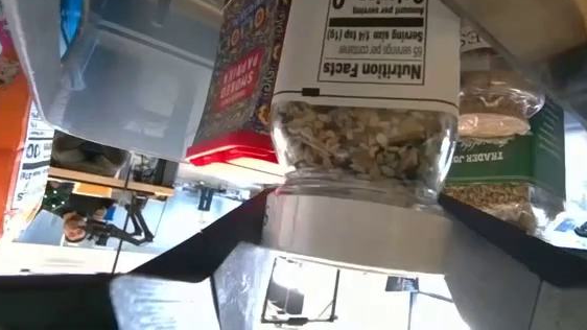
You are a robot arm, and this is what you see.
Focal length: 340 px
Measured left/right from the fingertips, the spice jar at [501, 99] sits five centimetres right.
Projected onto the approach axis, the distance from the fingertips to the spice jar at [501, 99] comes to one centimetre.
